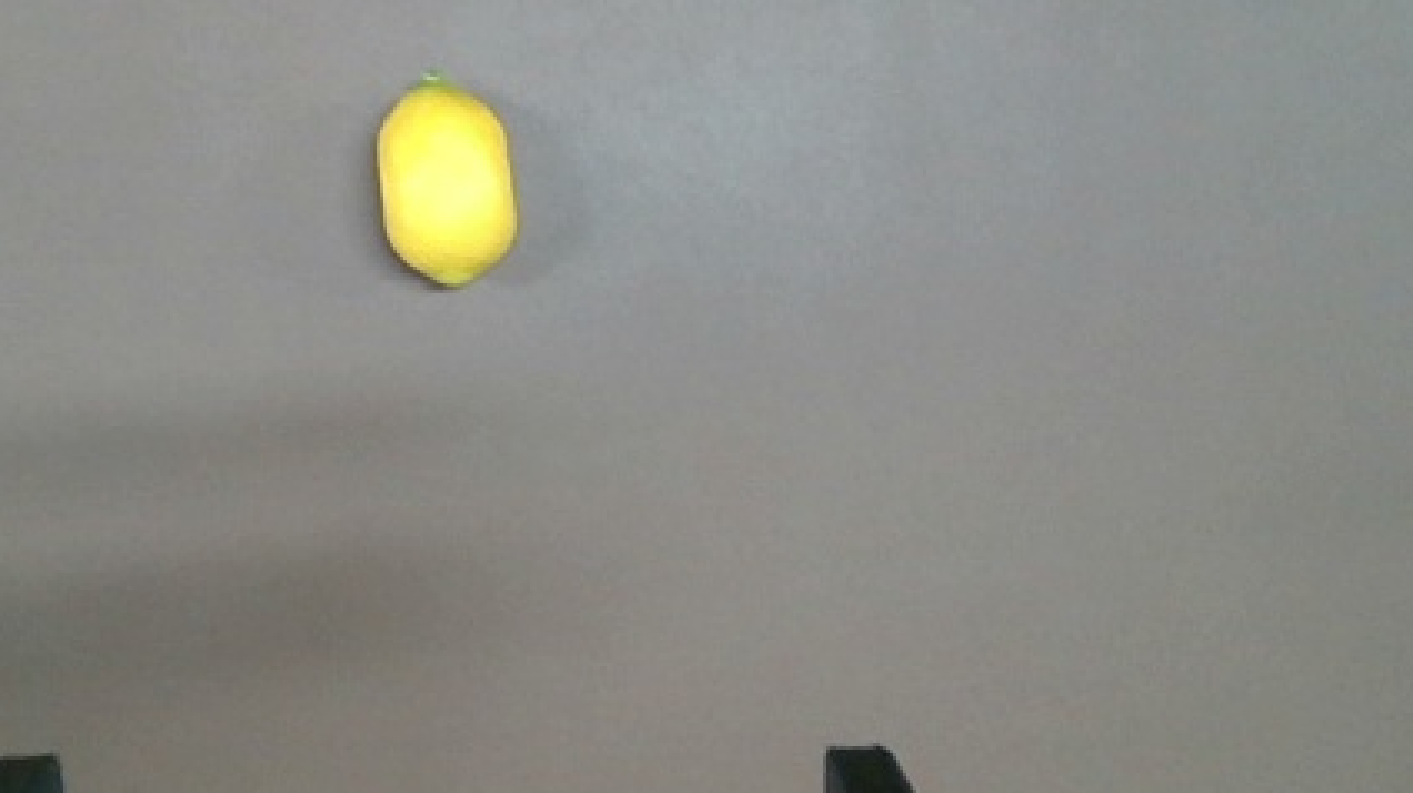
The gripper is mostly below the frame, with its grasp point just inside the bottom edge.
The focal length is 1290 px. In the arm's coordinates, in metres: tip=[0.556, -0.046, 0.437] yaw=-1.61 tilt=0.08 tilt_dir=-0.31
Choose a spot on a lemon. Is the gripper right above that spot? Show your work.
Lemon: pixel (441, 141)
Where the gripper would land: (483, 389)
Error right in the image: about -0.015 m
Error up in the image: about 0.109 m
Image right, in the arm's axes = (cos(yaw), sin(yaw)) = (cos(-1.61), sin(-1.61)) = (-0.039, -0.999)
Image up, in the arm's axes = (-sin(yaw), cos(yaw)) = (0.999, -0.039)
Move = error right * image right + error up * image up = -0.015 * (-0.039, -0.999) + 0.109 * (0.999, -0.039) = (0.109, 0.011) m
Goal = tip + move = (0.556, -0.046) + (0.109, 0.011) = (0.665, -0.035) m
Distance to move = sqrt(0.109^2 + 0.011^2) = 0.110 m
Lined up (within 0.02 m)? 0.110 >= 0.02, so no
